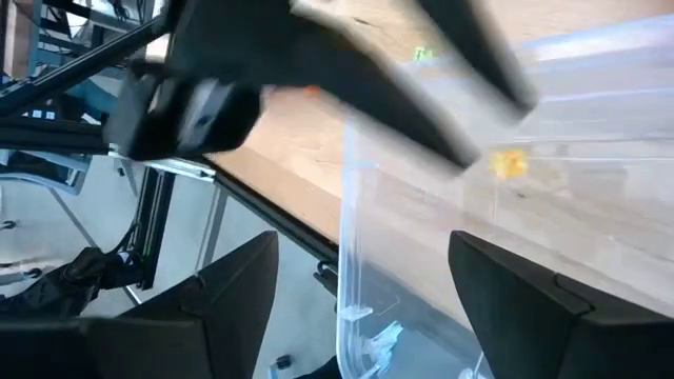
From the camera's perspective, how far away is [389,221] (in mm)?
347

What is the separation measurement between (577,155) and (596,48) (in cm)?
7.6

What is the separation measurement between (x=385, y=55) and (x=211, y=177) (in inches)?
12.70

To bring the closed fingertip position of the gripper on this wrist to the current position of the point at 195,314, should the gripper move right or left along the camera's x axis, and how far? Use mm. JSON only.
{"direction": "left", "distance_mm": 35}

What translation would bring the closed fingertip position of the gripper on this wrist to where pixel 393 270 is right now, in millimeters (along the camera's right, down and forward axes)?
(47, 64, 236)

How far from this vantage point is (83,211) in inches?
124.29

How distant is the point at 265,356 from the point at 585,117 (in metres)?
1.818

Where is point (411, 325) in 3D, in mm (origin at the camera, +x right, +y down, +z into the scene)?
(74, 135, 334)

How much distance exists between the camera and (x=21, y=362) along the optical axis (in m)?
0.036

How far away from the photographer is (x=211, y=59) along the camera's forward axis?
0.364 ft

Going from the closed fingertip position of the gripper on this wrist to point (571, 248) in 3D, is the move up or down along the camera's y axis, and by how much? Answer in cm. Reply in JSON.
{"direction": "down", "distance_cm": 2.7}

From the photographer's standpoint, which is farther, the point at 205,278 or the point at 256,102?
the point at 256,102

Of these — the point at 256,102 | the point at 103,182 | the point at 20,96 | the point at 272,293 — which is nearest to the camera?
the point at 272,293

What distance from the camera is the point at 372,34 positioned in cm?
35.5

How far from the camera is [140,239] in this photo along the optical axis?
63.4 cm

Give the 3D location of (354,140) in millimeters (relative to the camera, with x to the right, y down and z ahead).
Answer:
(20, -52, 370)

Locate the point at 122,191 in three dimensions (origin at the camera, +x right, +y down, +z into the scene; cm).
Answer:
(-164.1, 2.1, 261.9)

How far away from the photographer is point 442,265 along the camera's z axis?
1.030 feet

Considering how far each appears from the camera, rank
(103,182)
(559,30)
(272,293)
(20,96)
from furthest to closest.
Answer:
(103,182) → (20,96) → (559,30) → (272,293)

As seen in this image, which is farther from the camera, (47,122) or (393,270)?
(47,122)

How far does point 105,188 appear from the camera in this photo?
9.253 ft

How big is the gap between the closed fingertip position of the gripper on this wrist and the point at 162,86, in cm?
9.6

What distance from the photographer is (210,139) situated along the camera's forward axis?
0.151 meters

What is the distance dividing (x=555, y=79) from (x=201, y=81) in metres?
0.256

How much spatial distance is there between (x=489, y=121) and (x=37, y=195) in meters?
5.140

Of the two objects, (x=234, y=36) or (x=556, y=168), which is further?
(x=556, y=168)

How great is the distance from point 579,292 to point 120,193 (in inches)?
121.57
